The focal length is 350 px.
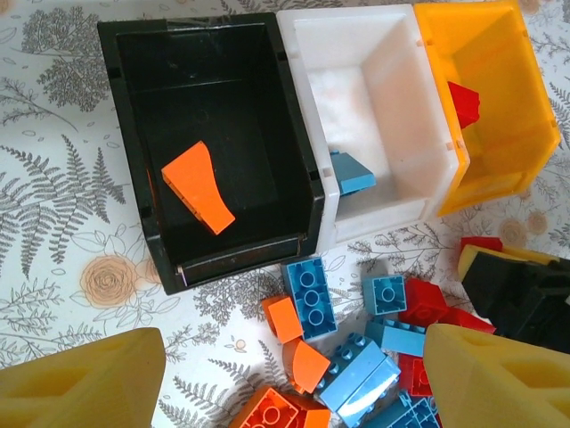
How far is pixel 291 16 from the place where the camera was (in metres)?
0.252

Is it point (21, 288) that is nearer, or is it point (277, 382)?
point (21, 288)

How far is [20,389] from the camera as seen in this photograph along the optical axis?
0.064 metres

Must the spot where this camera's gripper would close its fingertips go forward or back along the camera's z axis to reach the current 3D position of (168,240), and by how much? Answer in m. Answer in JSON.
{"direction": "forward", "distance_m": 0.167}

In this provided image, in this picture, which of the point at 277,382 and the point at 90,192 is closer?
the point at 90,192

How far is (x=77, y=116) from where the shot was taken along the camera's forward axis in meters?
0.277

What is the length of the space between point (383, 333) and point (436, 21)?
0.273 metres

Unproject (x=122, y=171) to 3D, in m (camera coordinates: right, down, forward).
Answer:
(-0.135, -0.035, 0.281)

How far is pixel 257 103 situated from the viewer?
0.305 metres

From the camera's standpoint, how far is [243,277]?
0.297 metres

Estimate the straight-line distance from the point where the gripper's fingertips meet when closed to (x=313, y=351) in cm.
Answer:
19.5

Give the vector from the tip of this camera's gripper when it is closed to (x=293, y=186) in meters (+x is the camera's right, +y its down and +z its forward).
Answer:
(0.002, -0.056, 0.175)

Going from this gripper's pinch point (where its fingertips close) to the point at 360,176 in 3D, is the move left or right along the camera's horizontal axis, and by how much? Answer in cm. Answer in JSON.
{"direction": "right", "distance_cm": 5.7}

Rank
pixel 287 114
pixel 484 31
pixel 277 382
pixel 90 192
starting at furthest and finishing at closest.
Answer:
1. pixel 484 31
2. pixel 277 382
3. pixel 90 192
4. pixel 287 114

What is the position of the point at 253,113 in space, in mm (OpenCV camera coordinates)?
(-31, -91, 315)

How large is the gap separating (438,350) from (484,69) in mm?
366

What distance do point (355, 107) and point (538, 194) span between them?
0.809 ft

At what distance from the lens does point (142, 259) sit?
277 millimetres

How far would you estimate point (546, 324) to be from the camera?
255mm

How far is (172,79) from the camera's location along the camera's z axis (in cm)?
28.5

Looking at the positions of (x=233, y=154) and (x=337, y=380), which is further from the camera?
(x=233, y=154)

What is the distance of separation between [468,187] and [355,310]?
15.4 cm

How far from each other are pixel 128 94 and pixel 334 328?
0.232 meters

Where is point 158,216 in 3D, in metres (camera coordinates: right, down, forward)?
(-0.085, 0.001, 0.227)

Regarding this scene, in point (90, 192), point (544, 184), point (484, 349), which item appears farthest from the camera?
point (544, 184)

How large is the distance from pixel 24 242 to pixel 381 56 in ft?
1.096

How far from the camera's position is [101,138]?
0.916 feet
